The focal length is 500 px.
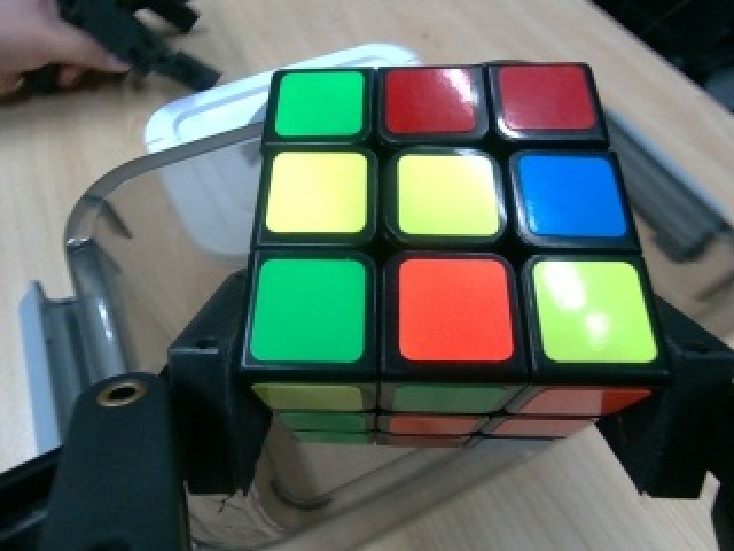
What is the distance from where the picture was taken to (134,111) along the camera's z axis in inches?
15.84

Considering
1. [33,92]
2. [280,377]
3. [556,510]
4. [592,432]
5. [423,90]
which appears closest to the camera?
[280,377]

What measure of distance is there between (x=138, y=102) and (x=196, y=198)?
23.9 cm

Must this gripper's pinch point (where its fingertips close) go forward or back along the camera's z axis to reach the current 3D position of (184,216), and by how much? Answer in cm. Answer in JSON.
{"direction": "forward", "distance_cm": 11.5}

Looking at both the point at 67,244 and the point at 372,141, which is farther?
the point at 67,244

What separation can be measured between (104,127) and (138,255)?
23.3 cm

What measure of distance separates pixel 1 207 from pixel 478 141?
379 mm

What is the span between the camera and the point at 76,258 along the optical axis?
6.93 inches

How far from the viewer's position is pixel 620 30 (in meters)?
0.500

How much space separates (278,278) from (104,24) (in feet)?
1.211

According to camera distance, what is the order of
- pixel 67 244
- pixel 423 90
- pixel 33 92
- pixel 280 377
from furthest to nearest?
pixel 33 92 → pixel 67 244 → pixel 423 90 → pixel 280 377

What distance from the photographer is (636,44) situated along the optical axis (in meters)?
0.488

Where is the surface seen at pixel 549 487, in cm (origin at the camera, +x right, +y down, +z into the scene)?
(9.7, 11.3, 26.2)

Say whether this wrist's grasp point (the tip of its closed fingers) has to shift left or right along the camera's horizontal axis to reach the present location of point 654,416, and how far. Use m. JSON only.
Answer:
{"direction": "right", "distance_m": 0.031}

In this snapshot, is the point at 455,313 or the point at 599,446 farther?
the point at 599,446

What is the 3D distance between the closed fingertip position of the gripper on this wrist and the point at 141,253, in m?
0.150

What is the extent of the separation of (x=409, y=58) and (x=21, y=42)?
0.996ft

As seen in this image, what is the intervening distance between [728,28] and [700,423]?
1850 millimetres

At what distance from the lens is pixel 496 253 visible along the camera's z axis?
76 mm

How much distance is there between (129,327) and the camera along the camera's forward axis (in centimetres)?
17.8

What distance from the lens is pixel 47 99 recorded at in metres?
0.404

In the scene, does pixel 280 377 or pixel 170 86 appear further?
pixel 170 86

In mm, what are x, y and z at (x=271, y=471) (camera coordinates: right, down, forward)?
(-50, 102, 260)

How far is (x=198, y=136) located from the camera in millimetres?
390

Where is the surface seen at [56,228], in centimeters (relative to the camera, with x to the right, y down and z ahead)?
(-21.1, -3.2, 33.9)

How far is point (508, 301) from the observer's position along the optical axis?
0.072 m

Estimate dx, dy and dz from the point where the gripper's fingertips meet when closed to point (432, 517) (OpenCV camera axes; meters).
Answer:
(0.023, 0.115, 0.140)
